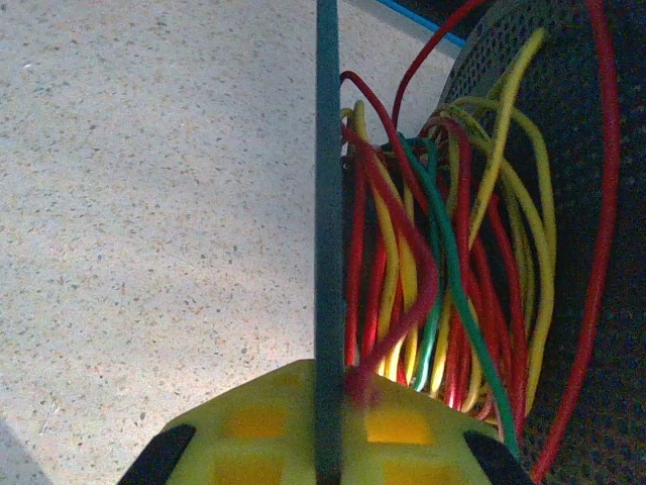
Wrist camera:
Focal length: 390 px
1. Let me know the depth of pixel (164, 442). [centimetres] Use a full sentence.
The distance between the lens and pixel (164, 442) is 5.9 centimetres.
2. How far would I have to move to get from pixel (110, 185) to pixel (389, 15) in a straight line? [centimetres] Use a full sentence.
The Euclidean distance from pixel (110, 185) to pixel (389, 15) measures 33.0 centimetres.
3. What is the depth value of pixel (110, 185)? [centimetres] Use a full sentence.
Pixel (110, 185) sits 29.1 centimetres from the camera.
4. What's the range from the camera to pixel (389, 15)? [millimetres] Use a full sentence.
Along the camera's viewing axis, pixel (389, 15) is 418 millimetres out.
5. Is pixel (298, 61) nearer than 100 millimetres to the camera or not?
No.
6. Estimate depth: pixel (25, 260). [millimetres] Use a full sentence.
The distance from the camera to pixel (25, 260) is 266 millimetres.
